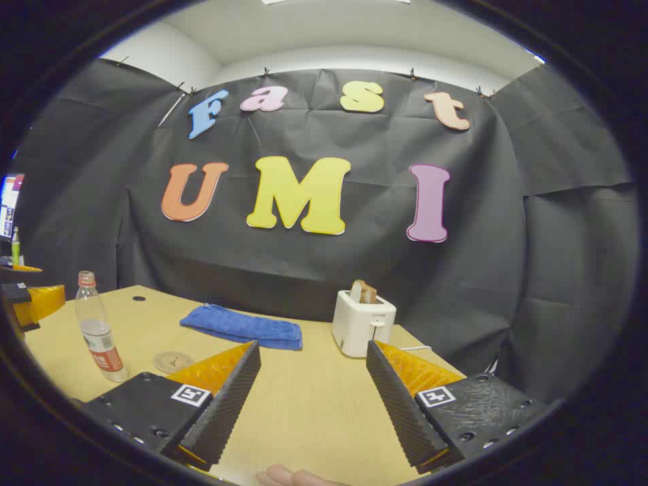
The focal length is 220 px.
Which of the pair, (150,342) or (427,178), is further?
(427,178)

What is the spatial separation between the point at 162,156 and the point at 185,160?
19.3 cm

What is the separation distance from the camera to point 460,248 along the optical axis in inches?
23.72

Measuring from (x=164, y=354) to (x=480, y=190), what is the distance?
1.06 meters

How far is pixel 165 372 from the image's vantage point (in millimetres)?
252

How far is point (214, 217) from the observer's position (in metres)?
0.74

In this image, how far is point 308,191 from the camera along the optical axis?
0.72 metres

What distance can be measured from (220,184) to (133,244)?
1.801 ft

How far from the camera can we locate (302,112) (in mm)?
773

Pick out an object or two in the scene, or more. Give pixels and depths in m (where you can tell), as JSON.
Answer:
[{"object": "coaster", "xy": [172, 362], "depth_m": 0.300}, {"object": "bottle", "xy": [98, 334]}]

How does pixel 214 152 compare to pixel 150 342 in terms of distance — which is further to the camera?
pixel 214 152

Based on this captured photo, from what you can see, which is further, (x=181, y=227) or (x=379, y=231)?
(x=181, y=227)

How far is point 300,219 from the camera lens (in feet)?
2.34

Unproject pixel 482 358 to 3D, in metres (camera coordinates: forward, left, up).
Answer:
(0.494, -0.563, -0.450)

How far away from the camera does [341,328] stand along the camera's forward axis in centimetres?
53.4

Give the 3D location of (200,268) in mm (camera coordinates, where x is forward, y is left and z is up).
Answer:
(713, 465, -109)

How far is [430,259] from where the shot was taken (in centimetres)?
63.5

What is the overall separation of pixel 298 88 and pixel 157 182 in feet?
2.80
